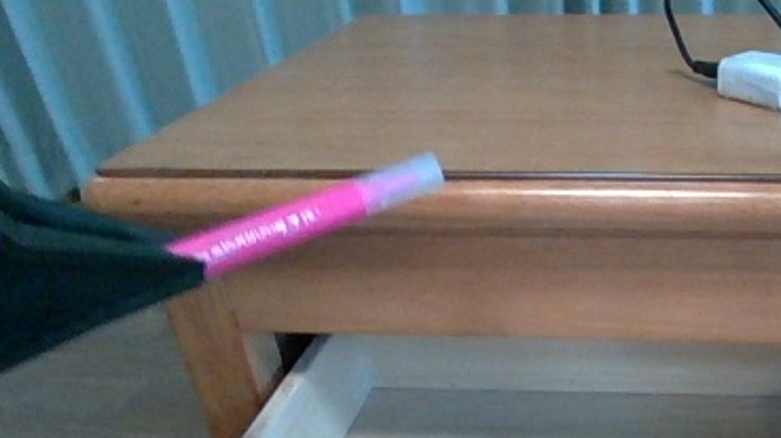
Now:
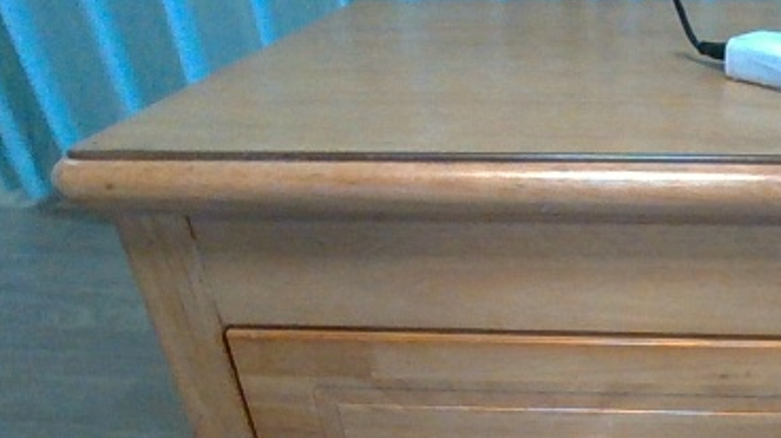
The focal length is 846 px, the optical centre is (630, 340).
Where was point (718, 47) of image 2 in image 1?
[711, 66]
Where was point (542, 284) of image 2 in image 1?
[544, 294]
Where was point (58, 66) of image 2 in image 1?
[66, 73]
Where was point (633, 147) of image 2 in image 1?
[630, 165]
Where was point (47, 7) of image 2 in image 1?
[56, 15]
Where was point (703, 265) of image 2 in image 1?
[696, 277]
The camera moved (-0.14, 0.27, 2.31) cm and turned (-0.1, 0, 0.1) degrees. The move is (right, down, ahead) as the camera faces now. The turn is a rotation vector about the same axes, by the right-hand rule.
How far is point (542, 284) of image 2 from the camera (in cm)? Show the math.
Same point in image 1: (544, 294)
Lens distortion: small
Without the rotation = (544, 294) rotated by (0.1, 0, -0.1) degrees = (544, 293)
Disparity in y = 293 - 284 = 9 px, too small to triangulate
Estimated depth: about 39.6 cm
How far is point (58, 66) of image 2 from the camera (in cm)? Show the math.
Same point in image 1: (66, 73)
Lens distortion: too large to triangulate
Estimated depth: about 143.9 cm
